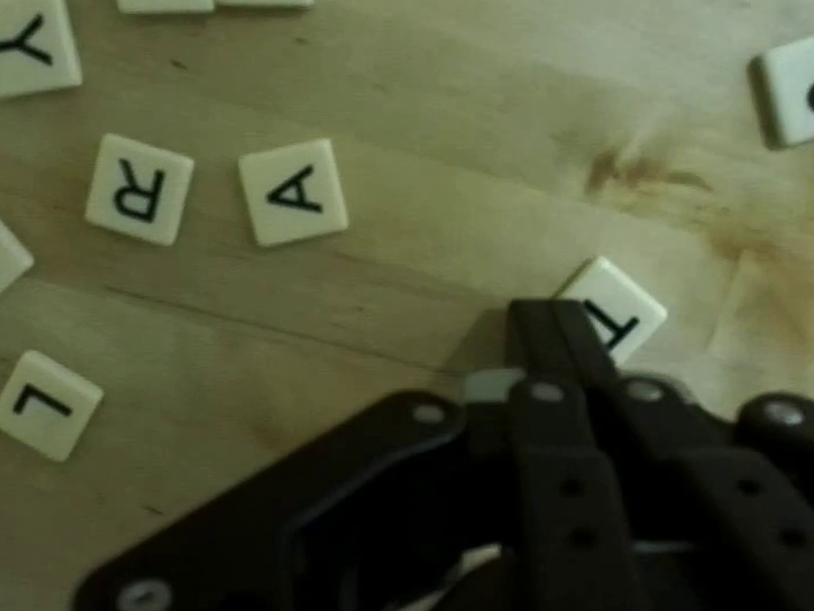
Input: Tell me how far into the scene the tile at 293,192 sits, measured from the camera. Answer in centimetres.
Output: 16.9
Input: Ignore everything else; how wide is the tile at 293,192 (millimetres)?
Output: 20
